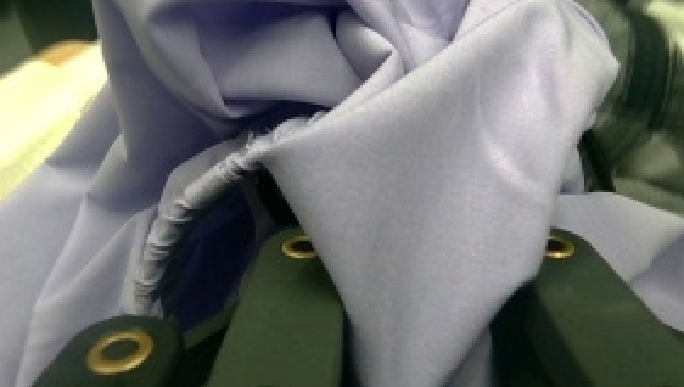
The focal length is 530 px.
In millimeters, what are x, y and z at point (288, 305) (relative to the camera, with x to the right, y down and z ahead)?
(-7, 14, 68)

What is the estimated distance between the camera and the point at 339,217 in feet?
0.23

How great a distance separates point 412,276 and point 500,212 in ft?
0.05

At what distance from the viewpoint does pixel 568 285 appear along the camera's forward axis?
0.07 meters

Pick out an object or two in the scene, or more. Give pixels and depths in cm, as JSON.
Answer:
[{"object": "cloth", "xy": [397, 142], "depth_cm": 7.1}]

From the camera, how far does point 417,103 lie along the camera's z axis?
7.2cm

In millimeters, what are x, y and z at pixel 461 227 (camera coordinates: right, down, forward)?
(16, 5, 70)

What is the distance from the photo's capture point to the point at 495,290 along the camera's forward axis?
6.8 cm

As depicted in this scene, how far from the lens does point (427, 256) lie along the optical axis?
6.9 cm

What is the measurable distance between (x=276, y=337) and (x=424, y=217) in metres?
0.03

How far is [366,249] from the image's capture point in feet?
0.23

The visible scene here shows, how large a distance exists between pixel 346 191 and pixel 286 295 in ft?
0.05

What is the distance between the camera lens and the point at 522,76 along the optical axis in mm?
78

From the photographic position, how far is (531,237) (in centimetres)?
7.0
